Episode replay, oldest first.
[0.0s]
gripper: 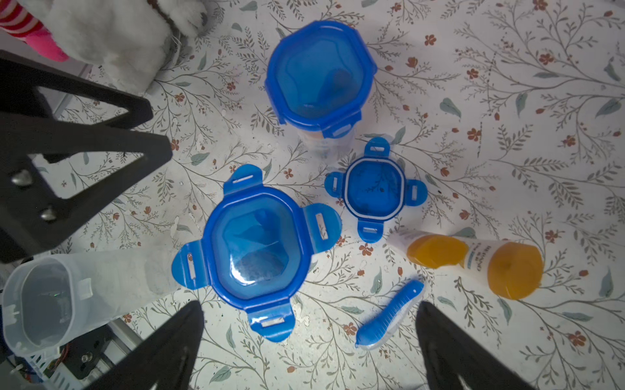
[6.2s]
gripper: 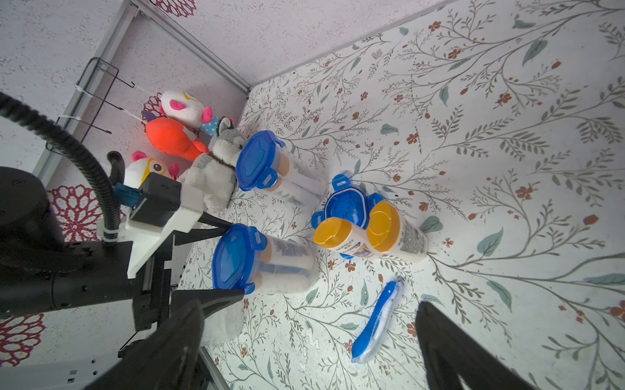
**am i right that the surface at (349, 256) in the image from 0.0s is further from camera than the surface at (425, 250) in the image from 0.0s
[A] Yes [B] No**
[A]

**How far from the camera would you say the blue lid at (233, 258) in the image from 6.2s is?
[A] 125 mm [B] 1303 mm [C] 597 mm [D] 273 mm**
[D]

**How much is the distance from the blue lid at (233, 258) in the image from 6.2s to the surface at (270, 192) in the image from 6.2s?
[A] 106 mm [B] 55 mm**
[A]

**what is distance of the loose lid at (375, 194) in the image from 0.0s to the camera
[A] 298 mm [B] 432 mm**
[A]

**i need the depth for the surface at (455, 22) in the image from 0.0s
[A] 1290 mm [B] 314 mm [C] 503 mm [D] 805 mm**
[B]

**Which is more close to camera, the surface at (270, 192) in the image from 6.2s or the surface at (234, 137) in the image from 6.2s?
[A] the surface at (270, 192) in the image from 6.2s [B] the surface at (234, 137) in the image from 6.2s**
[A]

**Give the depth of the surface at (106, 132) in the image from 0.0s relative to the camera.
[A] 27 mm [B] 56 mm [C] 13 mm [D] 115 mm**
[D]

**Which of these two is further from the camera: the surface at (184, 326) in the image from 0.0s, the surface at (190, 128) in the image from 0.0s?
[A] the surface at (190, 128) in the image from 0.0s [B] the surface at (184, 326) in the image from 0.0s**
[A]

